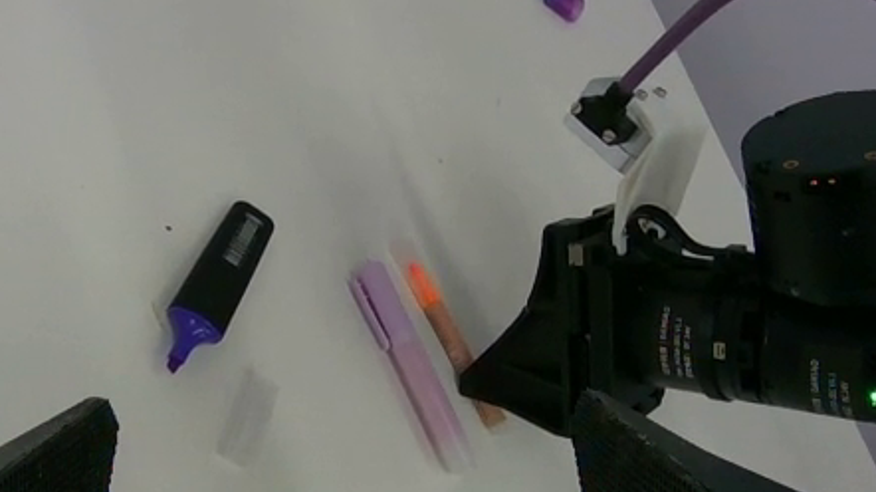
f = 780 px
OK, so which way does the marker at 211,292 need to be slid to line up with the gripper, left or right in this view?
right
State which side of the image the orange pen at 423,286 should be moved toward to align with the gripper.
left
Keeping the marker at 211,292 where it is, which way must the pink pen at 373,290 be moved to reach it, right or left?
left
